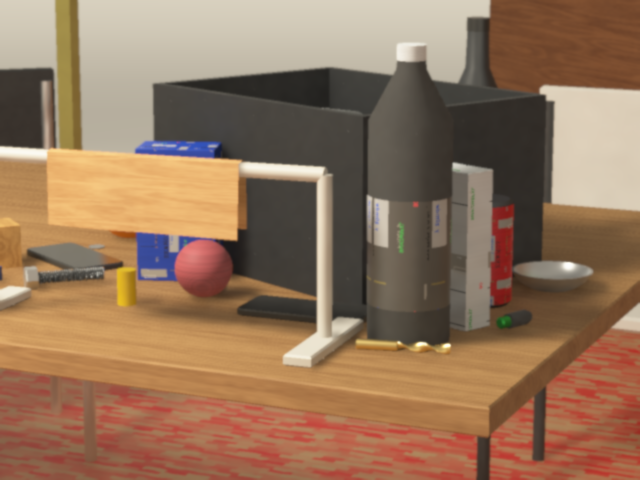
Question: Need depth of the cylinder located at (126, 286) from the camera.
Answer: about 6.4 feet

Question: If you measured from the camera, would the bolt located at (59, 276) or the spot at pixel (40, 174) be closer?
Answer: the bolt located at (59, 276)

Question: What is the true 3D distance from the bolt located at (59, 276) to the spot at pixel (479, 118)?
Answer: about 1.7 feet

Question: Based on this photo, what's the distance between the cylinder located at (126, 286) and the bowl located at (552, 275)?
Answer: about 1.7 feet

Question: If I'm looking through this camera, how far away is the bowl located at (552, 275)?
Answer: about 6.8 feet

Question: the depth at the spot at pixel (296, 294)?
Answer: about 6.6 feet

